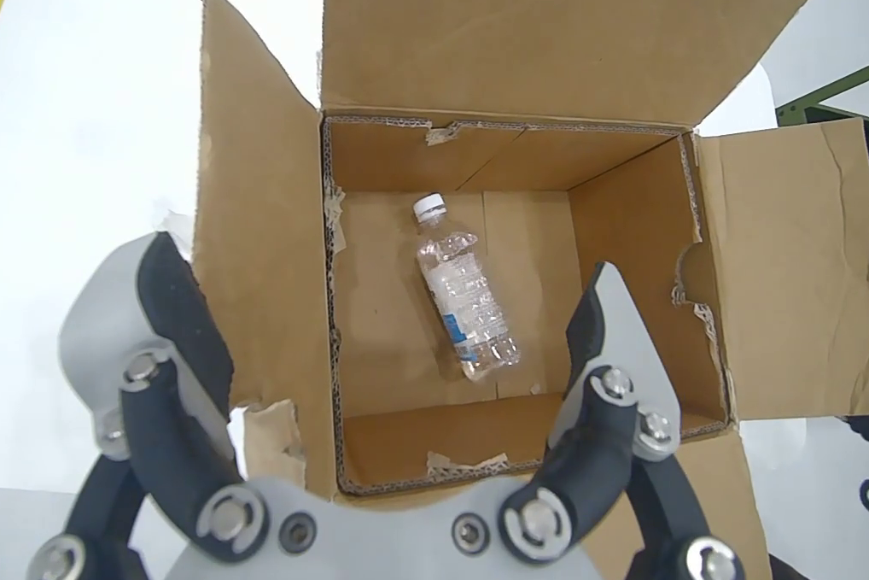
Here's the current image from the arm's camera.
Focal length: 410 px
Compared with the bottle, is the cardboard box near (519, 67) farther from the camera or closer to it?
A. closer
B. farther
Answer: A. closer
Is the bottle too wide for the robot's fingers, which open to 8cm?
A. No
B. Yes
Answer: A. No
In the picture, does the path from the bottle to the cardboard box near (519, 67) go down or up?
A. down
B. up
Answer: B. up
